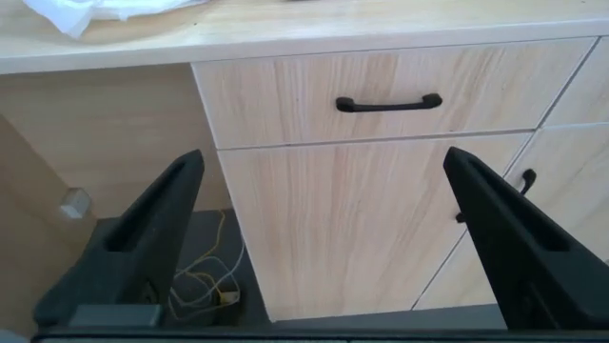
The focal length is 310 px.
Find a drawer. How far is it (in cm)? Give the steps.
Location: (498, 82)
Endpoints: (205, 105), (565, 82)
Size in the image = sqrt((565 - 205)^2 + (105 - 82)^2) = 361 px
Real size ≈ 46.8 cm
Distance = focal length * real size / size in the image = 310 * 46.8 / 361 = 40.2 cm
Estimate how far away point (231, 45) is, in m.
0.323
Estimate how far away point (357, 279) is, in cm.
91.9
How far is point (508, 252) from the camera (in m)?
0.083
